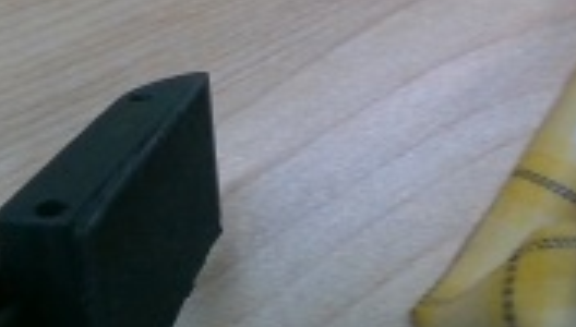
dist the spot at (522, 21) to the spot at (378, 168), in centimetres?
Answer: Just about 4.3 cm.
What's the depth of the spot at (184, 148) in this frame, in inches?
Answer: 3.5 in.
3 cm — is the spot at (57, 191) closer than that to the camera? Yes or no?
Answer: No
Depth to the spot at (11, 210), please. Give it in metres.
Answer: About 0.069 m from the camera.
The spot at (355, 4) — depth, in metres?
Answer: 0.136 m or so.
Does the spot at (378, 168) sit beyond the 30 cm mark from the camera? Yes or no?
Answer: No
